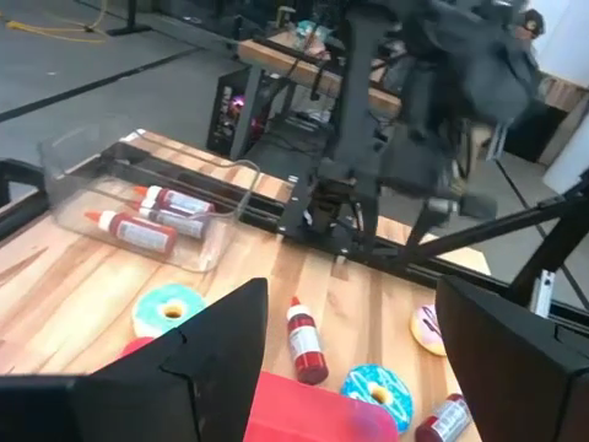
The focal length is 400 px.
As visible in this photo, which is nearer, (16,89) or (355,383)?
(355,383)

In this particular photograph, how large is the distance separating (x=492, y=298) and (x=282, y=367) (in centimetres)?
40.5

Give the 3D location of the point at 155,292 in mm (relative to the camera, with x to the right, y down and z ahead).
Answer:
(-157, 82, 461)

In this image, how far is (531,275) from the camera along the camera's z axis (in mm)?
620

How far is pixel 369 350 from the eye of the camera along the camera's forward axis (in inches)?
20.29

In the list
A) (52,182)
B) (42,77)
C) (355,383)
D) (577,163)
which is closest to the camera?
(355,383)

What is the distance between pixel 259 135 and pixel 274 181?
175.3cm

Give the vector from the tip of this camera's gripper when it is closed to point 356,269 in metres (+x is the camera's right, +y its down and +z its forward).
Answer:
(0.085, 0.060, 0.543)

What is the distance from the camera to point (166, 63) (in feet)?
12.999

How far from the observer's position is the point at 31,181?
562mm

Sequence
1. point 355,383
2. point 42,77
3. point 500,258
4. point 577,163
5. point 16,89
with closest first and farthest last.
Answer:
1. point 355,383
2. point 500,258
3. point 16,89
4. point 42,77
5. point 577,163

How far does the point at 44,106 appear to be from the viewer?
2597mm

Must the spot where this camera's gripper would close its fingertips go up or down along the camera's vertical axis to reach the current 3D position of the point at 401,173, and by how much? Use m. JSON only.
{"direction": "up", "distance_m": 0.064}

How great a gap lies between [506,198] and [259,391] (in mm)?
3540

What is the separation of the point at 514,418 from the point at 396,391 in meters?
0.411

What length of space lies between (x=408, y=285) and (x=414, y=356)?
153 mm

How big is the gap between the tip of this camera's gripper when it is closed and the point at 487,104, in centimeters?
27.8

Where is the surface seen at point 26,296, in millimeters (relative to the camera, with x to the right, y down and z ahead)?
(-289, 82, 446)

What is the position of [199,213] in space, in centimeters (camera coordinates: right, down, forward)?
(-13.1, -1.1, 56.2)

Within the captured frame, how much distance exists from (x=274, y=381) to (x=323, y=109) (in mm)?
2999

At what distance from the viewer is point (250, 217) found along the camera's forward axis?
2.205 feet

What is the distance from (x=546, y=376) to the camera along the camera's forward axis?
6.0 centimetres

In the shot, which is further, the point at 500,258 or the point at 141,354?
the point at 500,258

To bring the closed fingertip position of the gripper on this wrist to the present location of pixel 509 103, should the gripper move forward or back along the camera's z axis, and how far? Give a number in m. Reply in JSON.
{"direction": "forward", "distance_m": 0.216}

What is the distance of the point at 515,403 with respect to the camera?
2.70 inches

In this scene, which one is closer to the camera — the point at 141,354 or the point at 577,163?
the point at 141,354

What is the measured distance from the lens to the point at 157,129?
9.106 feet
